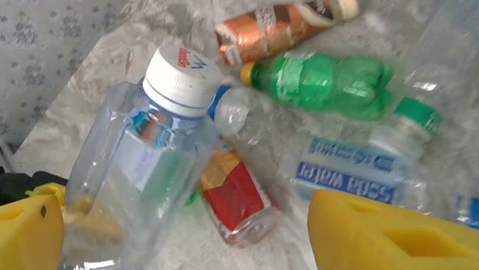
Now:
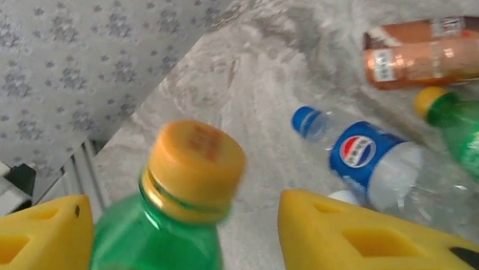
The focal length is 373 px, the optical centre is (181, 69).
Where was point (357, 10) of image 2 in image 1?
[216, 1]
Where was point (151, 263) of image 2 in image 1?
moved
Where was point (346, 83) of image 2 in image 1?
[211, 55]
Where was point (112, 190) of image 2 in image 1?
hidden
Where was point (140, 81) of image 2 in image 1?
[50, 83]
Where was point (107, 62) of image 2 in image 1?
[16, 67]
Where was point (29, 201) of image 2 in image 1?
moved
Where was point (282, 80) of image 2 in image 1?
hidden
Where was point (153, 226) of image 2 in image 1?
moved
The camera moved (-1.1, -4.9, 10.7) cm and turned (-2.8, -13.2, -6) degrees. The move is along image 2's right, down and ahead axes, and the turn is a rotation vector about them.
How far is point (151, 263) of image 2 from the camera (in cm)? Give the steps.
Same point in image 1: it moved, so can't triangulate
Estimated depth ≈ 10.8 cm
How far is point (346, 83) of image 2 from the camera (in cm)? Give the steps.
Same point in image 1: (211, 55)
Lens distortion: small
Corrected for the turn = (211, 55) rotated by (2.8, 13.2, 6) degrees = (303, 44)
Parallax in x = 303 - 346 = -43 px
Pixels from centre = 303 - 181 = 122 px
Depth = (focal length × move right - pixels from centre × move ahead) / parallax = (373 × (-1.1) - 122 × 10.7) / (-43) = (-410.3 - 1305.4) / (-43) = -1715.7 / (-43) = 39.9 cm
